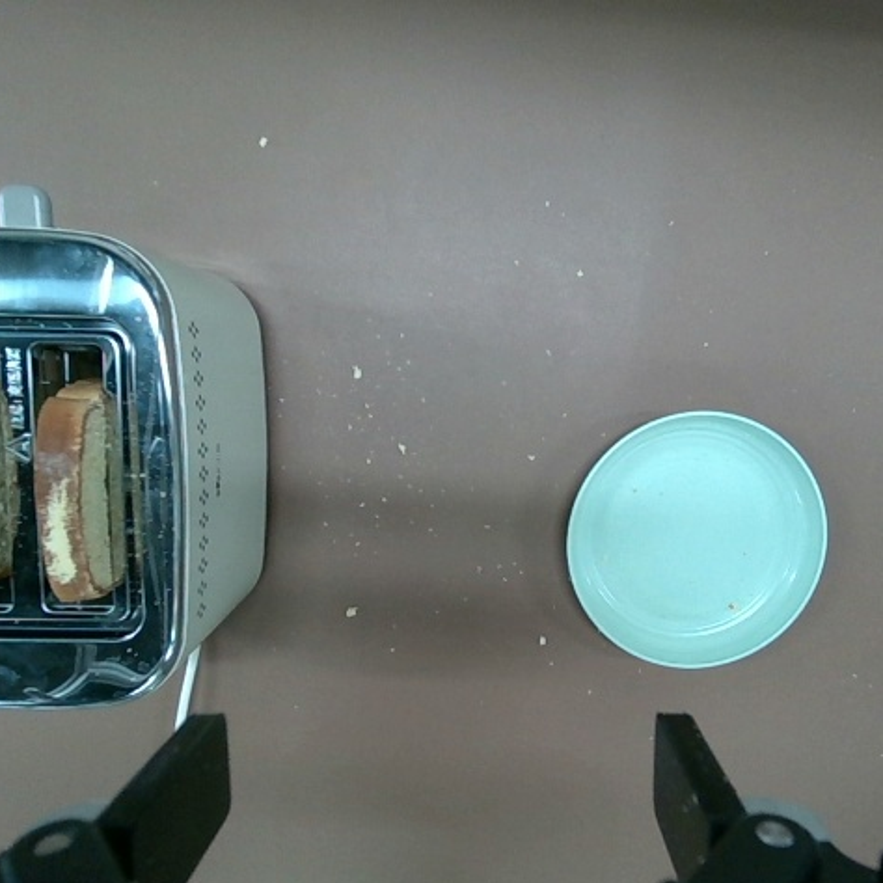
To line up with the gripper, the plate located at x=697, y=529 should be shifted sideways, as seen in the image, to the left.
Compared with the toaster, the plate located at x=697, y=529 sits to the right in the photo.
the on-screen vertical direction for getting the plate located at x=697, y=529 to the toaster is up
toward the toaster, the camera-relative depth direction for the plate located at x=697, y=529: closer
